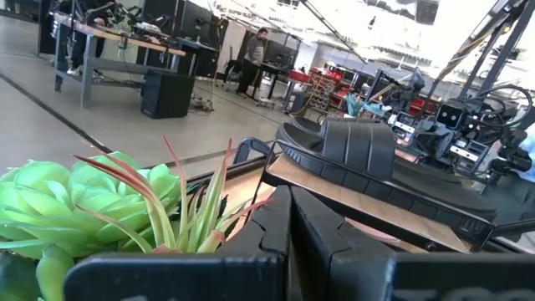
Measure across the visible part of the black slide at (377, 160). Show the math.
Real size ≈ 27.4 cm
Endpoints: (282, 125), (491, 202)
Size in the image = sqrt((491 - 282)^2 + (202 - 125)^2) = 223 px
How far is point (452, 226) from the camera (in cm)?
29.3
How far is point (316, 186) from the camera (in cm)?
28.1
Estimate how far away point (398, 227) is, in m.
0.256
